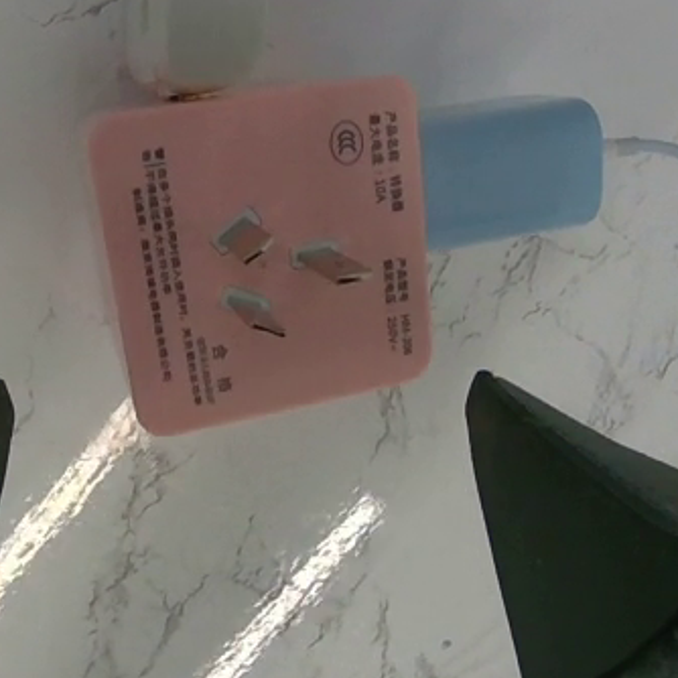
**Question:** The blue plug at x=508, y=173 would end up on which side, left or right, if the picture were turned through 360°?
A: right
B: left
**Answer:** A

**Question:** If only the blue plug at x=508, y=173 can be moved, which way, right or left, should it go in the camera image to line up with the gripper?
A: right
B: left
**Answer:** B

